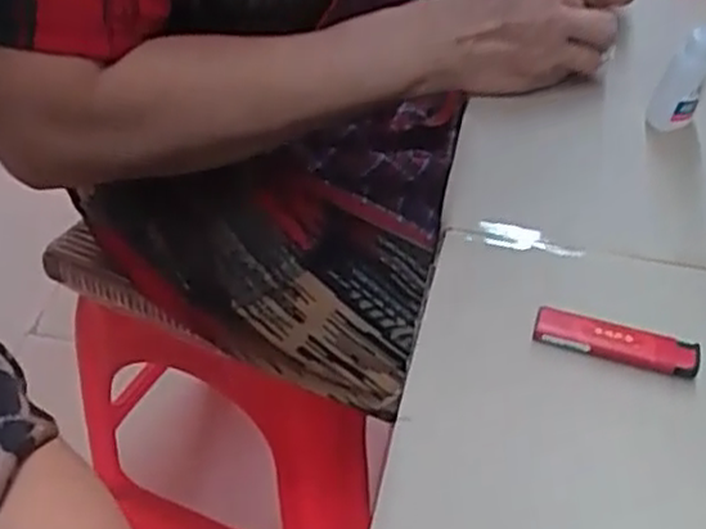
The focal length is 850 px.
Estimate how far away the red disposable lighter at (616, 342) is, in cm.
38.9
